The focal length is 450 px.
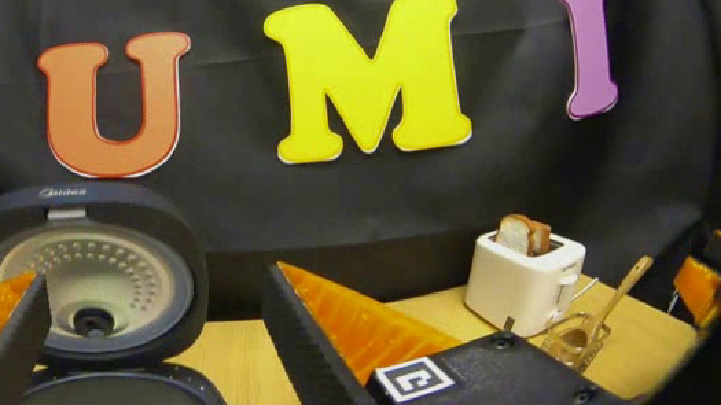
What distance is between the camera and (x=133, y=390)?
367 mm

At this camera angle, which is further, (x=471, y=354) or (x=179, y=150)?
(x=179, y=150)

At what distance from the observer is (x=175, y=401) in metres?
0.367

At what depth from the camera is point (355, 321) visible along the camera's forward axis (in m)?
0.126

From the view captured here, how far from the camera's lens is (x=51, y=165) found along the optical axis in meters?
0.633

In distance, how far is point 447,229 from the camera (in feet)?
2.522

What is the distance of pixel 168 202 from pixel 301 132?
1.331 feet

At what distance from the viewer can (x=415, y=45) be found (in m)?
0.659

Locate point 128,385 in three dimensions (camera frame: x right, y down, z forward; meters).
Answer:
(-0.203, 0.230, 0.374)

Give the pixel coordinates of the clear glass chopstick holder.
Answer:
(573, 343)

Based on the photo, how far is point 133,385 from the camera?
1.217ft

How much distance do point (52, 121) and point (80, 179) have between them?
13.8 centimetres

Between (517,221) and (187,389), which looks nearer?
(187,389)

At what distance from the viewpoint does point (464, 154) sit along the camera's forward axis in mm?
725

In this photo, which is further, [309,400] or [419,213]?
[419,213]

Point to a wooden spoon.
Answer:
[614,299]

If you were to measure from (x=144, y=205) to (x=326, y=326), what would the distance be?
211 millimetres

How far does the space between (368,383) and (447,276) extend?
76.6 centimetres

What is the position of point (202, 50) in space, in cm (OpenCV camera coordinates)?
(-25.6, -28.8, 64.6)

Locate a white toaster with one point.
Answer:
(522, 282)
